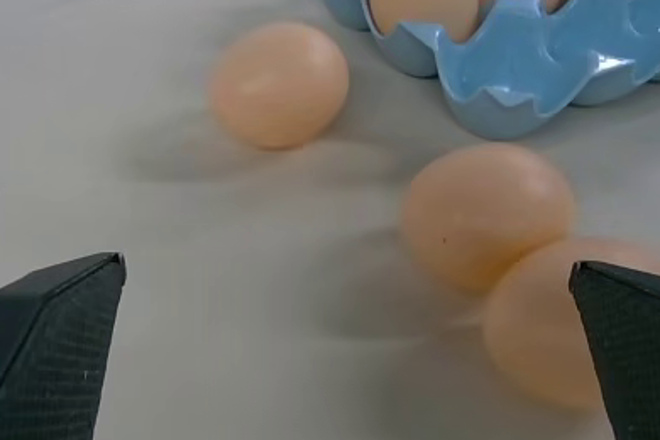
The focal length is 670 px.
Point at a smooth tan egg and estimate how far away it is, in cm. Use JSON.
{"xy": [484, 205], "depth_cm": 16.7}
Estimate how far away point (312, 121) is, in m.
0.223
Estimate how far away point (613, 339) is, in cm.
9.2
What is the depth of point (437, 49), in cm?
24.0
